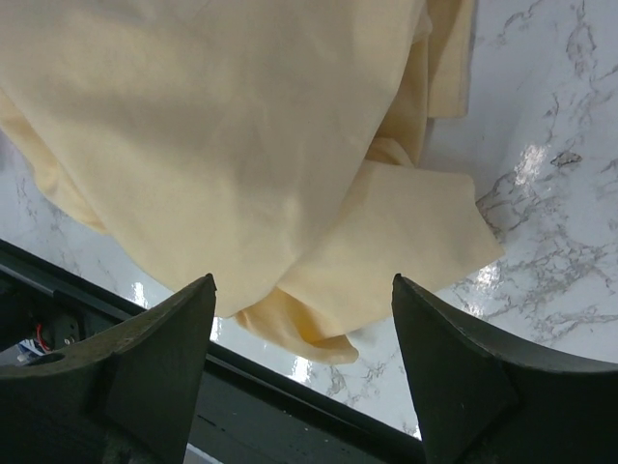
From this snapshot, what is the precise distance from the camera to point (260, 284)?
0.666 ft

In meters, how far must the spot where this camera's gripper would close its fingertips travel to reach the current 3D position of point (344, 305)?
0.097

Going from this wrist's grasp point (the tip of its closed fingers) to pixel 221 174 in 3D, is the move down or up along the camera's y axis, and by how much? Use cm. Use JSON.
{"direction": "up", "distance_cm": 4.6}

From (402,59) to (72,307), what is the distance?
1.443ft

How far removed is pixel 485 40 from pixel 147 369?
211 millimetres

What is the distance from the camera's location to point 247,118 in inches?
6.66

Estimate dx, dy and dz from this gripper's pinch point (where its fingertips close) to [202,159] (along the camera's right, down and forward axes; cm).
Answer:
(-4.3, -5.2, 1.2)

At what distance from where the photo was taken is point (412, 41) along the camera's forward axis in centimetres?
17.4

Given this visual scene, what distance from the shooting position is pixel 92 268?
400 millimetres

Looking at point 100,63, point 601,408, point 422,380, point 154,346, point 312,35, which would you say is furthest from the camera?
point 312,35

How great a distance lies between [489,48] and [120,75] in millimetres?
177

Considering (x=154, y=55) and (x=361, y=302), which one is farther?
(x=361, y=302)

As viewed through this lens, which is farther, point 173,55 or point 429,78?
point 429,78

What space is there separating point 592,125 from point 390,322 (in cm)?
16.6

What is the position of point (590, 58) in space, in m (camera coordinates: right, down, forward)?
(0.134, -0.083, 0.177)

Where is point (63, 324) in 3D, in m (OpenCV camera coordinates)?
(-0.288, 0.108, 0.441)

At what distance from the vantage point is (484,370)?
7.4 centimetres

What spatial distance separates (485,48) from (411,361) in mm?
164

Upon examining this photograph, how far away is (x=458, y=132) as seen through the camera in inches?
8.33

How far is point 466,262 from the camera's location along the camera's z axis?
0.205m

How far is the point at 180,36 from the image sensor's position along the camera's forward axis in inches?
5.86

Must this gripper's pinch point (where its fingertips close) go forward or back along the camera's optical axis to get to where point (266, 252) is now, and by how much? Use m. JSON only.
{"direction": "forward", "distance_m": 0.038}

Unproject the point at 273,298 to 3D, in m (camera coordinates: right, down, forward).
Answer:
(-0.022, 0.043, 0.252)

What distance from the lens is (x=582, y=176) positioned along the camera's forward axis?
0.636 ft

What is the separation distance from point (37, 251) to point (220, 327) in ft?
0.848

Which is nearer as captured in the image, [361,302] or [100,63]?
[100,63]

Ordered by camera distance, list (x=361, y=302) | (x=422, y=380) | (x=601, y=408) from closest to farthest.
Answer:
(x=601, y=408) < (x=422, y=380) < (x=361, y=302)
